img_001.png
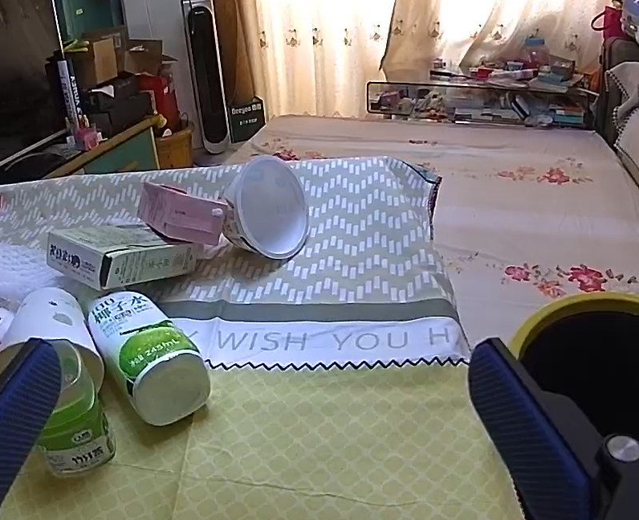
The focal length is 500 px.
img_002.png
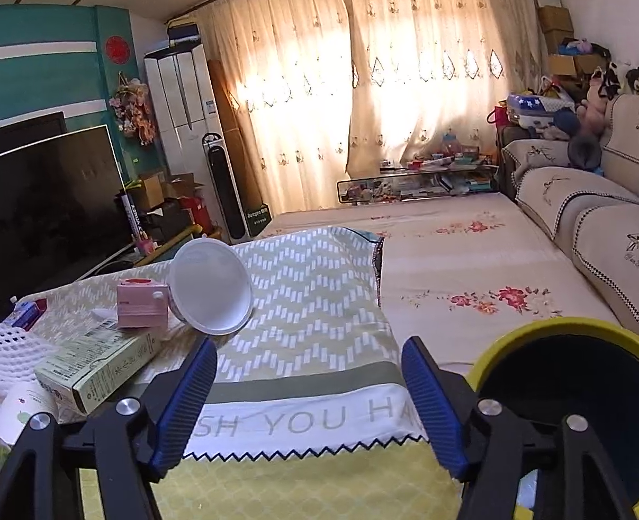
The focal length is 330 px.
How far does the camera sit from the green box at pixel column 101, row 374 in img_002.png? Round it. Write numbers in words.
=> twenty centimetres
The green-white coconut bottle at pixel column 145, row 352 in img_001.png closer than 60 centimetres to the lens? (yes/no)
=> yes
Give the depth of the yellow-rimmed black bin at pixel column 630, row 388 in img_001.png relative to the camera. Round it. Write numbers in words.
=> forty-three centimetres
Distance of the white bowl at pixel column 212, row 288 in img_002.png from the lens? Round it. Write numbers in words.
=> twenty-nine centimetres
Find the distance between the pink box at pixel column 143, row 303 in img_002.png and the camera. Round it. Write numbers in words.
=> twenty-six centimetres
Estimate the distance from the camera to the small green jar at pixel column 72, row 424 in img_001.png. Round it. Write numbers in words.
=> twenty-three centimetres
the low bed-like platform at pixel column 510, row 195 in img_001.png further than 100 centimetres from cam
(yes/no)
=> yes
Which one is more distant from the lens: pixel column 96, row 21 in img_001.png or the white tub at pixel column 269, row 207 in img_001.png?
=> pixel column 96, row 21 in img_001.png
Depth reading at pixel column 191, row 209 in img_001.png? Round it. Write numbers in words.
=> forty centimetres
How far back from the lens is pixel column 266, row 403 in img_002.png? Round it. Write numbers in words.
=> twenty-one centimetres
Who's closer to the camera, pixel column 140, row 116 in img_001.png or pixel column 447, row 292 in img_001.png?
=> pixel column 447, row 292 in img_001.png
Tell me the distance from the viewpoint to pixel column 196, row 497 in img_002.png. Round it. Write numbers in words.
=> fourteen centimetres
